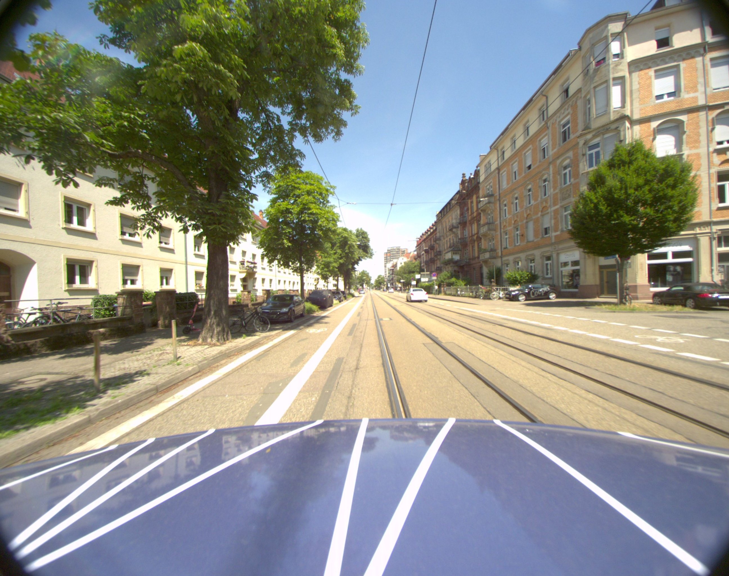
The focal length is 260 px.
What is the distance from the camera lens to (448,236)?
183 feet

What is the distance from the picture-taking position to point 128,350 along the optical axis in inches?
294

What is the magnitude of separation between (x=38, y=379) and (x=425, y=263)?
78.9 m

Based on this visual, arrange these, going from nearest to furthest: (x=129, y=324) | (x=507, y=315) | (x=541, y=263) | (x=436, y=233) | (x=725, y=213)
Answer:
(x=129, y=324)
(x=507, y=315)
(x=725, y=213)
(x=541, y=263)
(x=436, y=233)

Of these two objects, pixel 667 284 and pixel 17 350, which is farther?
pixel 667 284

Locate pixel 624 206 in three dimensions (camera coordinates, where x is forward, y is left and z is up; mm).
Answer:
(13444, -13561, 4410)

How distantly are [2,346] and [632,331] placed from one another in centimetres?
1715

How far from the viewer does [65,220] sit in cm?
1247

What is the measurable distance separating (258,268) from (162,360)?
29.4 metres

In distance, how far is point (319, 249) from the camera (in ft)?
61.4

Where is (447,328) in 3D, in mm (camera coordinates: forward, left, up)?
(9785, -3115, -1422)

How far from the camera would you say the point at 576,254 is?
21.6 meters

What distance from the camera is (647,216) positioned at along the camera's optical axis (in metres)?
13.0

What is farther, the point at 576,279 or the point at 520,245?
the point at 520,245

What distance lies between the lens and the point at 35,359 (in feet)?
21.4

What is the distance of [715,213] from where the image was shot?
654 inches

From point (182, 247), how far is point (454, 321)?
2089 centimetres

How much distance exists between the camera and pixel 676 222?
42.2 ft

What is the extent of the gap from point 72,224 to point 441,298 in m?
31.6

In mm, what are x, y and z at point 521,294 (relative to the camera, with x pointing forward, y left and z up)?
(21010, -12731, -263)

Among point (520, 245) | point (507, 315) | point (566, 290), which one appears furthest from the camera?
point (520, 245)

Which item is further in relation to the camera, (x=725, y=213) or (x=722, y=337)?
(x=725, y=213)

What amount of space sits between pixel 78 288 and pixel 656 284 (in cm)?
3732
